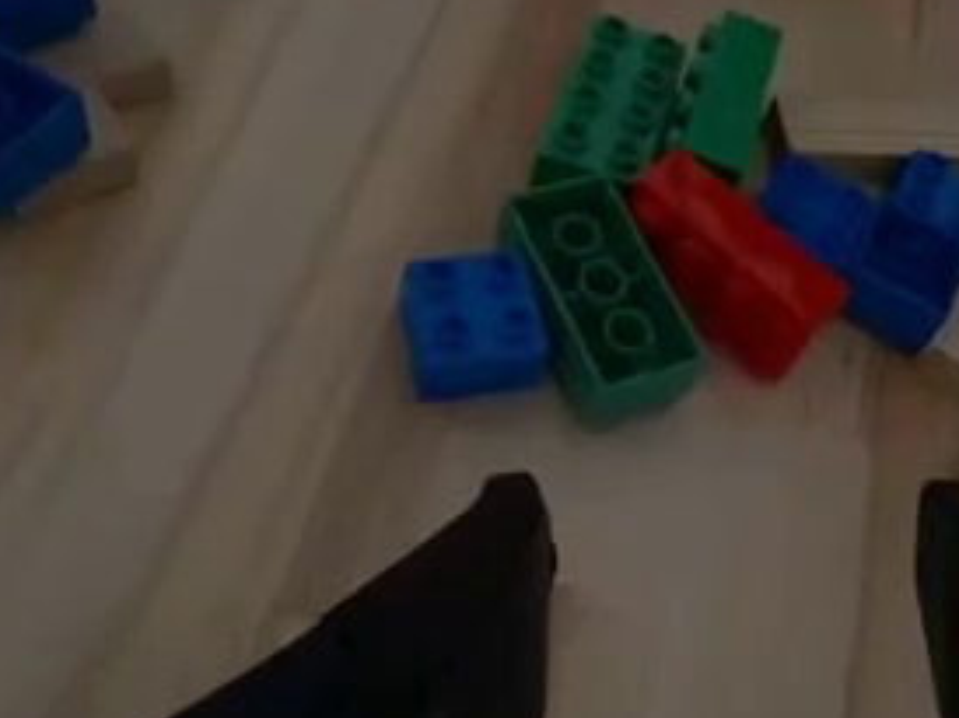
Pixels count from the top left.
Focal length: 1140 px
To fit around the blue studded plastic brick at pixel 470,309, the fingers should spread 3 cm.
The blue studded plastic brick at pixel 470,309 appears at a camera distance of 29 cm.
